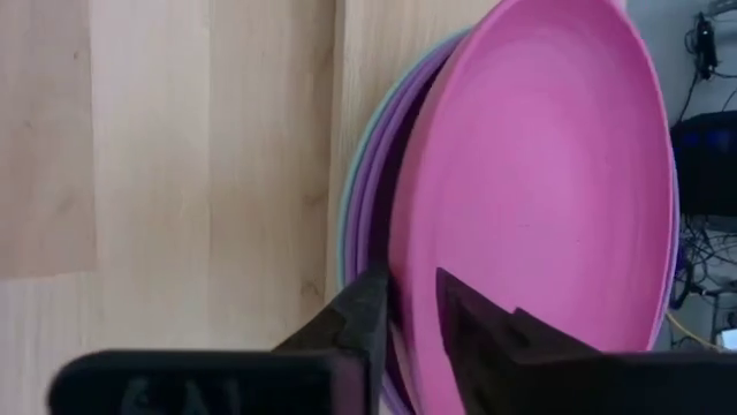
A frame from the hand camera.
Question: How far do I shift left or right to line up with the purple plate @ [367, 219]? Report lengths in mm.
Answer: 11 millimetres to the left

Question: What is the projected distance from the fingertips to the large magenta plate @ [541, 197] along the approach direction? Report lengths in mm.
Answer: 65 millimetres

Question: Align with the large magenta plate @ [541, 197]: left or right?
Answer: Right

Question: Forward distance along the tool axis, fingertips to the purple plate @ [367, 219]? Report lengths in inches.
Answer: 0.4 inches

